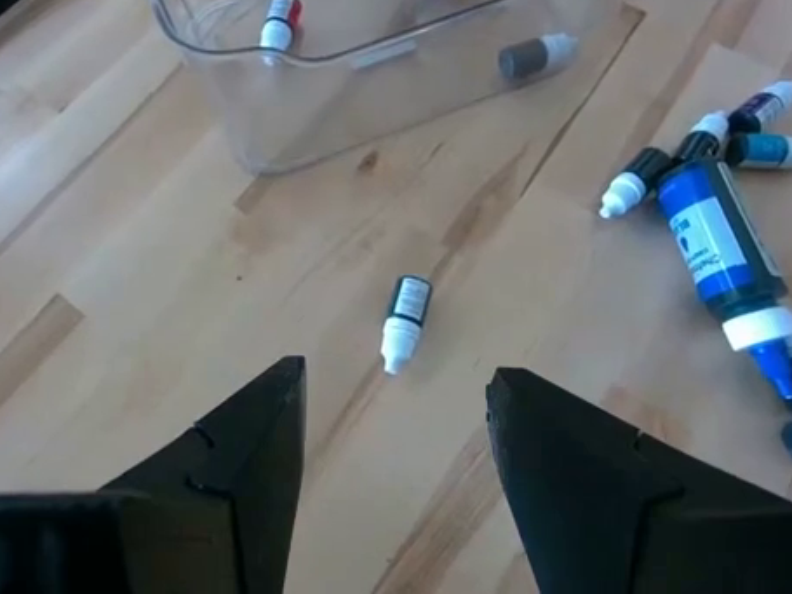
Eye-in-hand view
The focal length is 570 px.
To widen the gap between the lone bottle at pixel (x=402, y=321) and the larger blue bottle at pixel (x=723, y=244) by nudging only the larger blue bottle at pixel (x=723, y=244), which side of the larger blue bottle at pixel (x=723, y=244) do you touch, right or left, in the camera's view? left
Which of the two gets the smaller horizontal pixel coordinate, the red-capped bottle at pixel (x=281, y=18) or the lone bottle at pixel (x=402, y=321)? the red-capped bottle
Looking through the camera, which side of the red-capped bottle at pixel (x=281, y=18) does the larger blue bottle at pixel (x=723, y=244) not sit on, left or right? left
